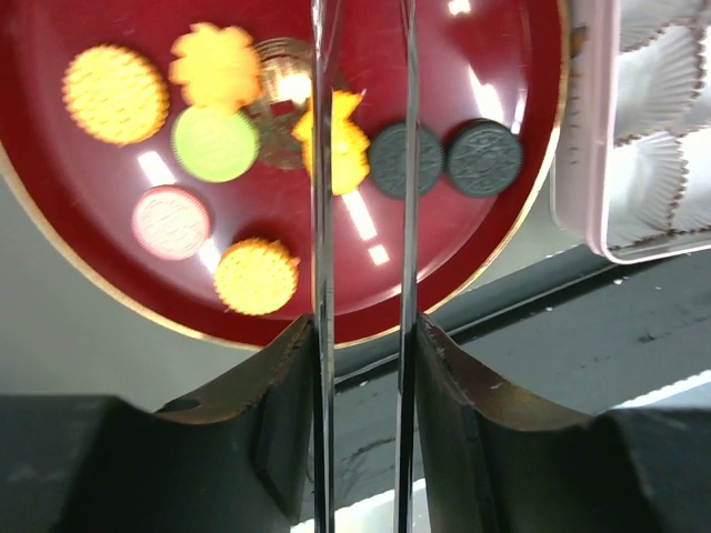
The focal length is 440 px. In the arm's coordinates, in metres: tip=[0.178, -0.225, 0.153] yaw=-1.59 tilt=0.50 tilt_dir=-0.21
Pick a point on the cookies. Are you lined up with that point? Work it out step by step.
Cookies: at (213, 143)
Spot straight below the gripper: (344, 218)
Error right in the picture ≈ -0.073 m
Error up in the picture ≈ 0.049 m
Picture right, in the arm's axes = (cos(yaw), sin(yaw)) = (cos(-1.59), sin(-1.59)) = (-0.019, -1.000)
Picture up, in the arm's axes = (-sin(yaw), cos(yaw)) = (1.000, -0.019)
Move = error right * picture right + error up * picture up = -0.073 * (-0.019, -1.000) + 0.049 * (1.000, -0.019) = (0.050, 0.072) m
Target = tip + move = (0.178, -0.225) + (0.050, 0.072) = (0.228, -0.153) m
Distance to move = sqrt(0.050^2 + 0.072^2) = 0.088 m
Lined up (within 0.02 m)? 0.088 >= 0.02, so no
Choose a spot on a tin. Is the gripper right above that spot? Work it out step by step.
Tin: at (583, 133)
Spot straight below the gripper: (344, 218)
Error right in the picture ≈ 0.129 m
Error up in the picture ≈ 0.052 m
Picture right, in the arm's axes = (cos(yaw), sin(yaw)) = (cos(-1.59), sin(-1.59)) = (-0.019, -1.000)
Picture up, in the arm's axes = (-sin(yaw), cos(yaw)) = (1.000, -0.019)
Move = error right * picture right + error up * picture up = 0.129 * (-0.019, -1.000) + 0.052 * (1.000, -0.019) = (0.050, -0.130) m
Target = tip + move = (0.178, -0.225) + (0.050, -0.130) = (0.228, -0.355) m
Distance to move = sqrt(0.050^2 + (-0.130)^2) = 0.139 m
Lined up (within 0.02 m)? 0.139 >= 0.02, so no
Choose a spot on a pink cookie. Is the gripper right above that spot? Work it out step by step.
Pink cookie: at (170, 220)
Spot straight below the gripper: (344, 218)
Error right in the picture ≈ -0.105 m
Error up in the picture ≈ 0.004 m
Picture right, in the arm's axes = (cos(yaw), sin(yaw)) = (cos(-1.59), sin(-1.59)) = (-0.019, -1.000)
Picture up, in the arm's axes = (-sin(yaw), cos(yaw)) = (1.000, -0.019)
Move = error right * picture right + error up * picture up = -0.105 * (-0.019, -1.000) + 0.004 * (1.000, -0.019) = (0.006, 0.105) m
Target = tip + move = (0.178, -0.225) + (0.006, 0.105) = (0.184, -0.120) m
Distance to move = sqrt(0.006^2 + 0.105^2) = 0.105 m
Lined up (within 0.02 m)? 0.105 >= 0.02, so no
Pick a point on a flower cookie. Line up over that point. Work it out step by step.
Flower cookie: at (334, 138)
Spot straight below the gripper: (344, 218)
Error right in the picture ≈ -0.005 m
Error up in the picture ≈ 0.051 m
Picture right, in the arm's axes = (cos(yaw), sin(yaw)) = (cos(-1.59), sin(-1.59)) = (-0.019, -1.000)
Picture up, in the arm's axes = (-sin(yaw), cos(yaw)) = (1.000, -0.019)
Move = error right * picture right + error up * picture up = -0.005 * (-0.019, -1.000) + 0.051 * (1.000, -0.019) = (0.051, 0.004) m
Target = tip + move = (0.178, -0.225) + (0.051, 0.004) = (0.229, -0.221) m
Distance to move = sqrt(0.051^2 + 0.004^2) = 0.051 m
Lined up before the move (within 0.02 m)? 0.051 >= 0.02, so no
